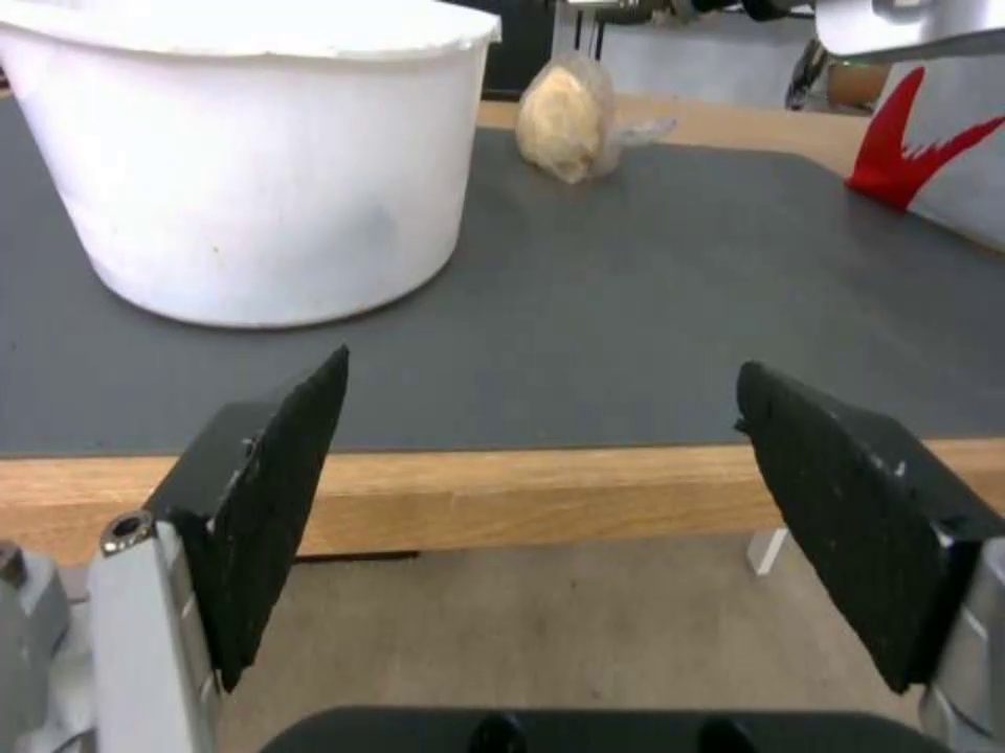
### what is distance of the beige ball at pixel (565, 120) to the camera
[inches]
16.1 in

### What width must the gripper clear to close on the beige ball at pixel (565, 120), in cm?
8.9 cm

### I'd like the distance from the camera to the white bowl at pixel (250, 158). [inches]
7.2 in

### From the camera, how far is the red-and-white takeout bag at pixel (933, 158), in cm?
40.8 cm

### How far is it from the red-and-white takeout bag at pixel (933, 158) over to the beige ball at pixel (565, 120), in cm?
29.8 cm

